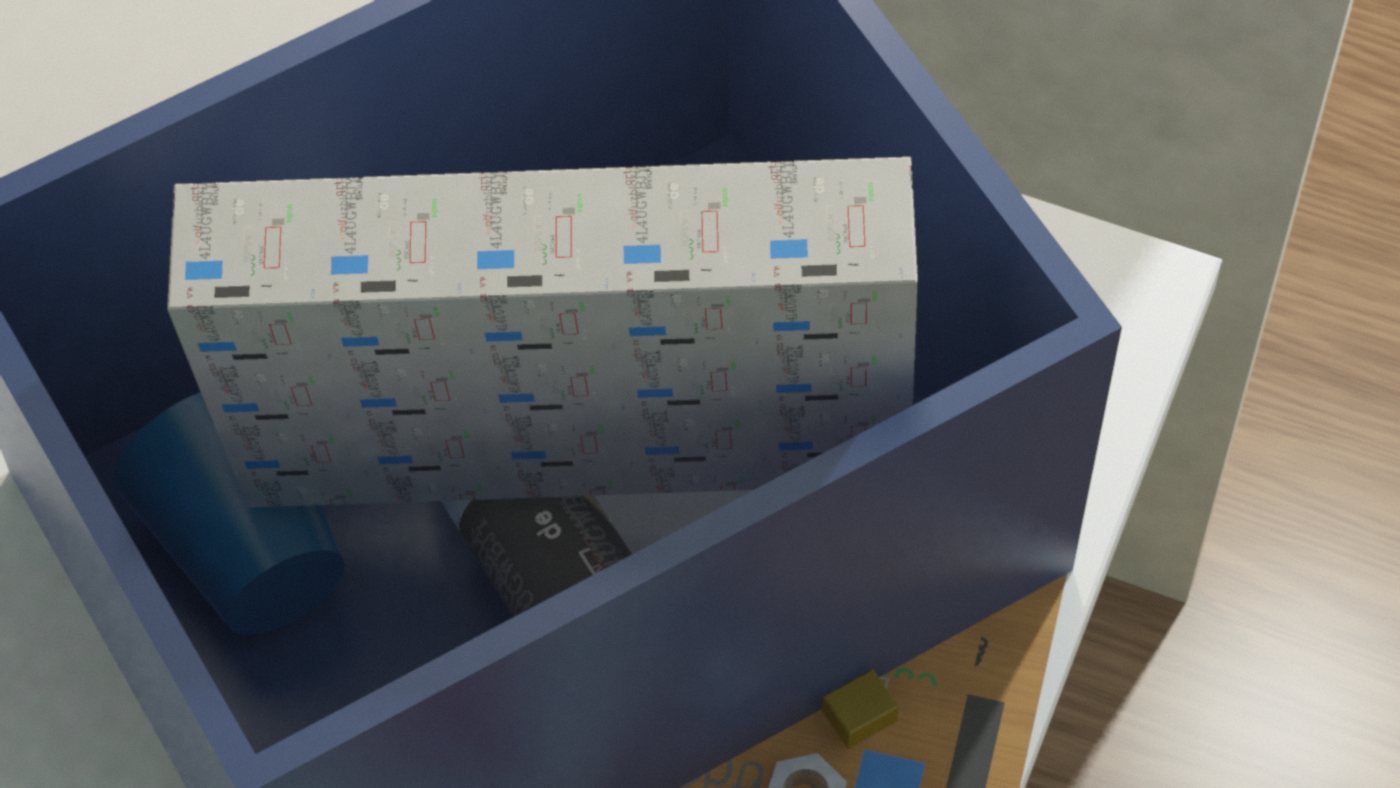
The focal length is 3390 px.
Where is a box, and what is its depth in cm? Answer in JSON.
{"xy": [545, 327], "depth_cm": 133.9}
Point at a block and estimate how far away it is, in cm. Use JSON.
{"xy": [860, 709], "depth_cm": 151.0}
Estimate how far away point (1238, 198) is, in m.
2.001
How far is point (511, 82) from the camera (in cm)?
153.8
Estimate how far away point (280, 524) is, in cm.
149.3
